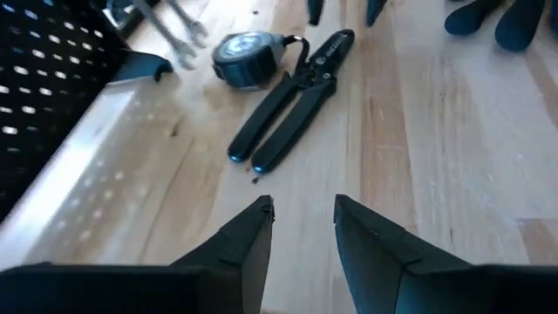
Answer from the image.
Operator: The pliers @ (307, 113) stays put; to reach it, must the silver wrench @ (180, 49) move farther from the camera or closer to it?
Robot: closer
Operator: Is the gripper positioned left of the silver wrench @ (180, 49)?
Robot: nope
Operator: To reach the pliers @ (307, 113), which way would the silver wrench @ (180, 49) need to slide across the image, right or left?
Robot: right
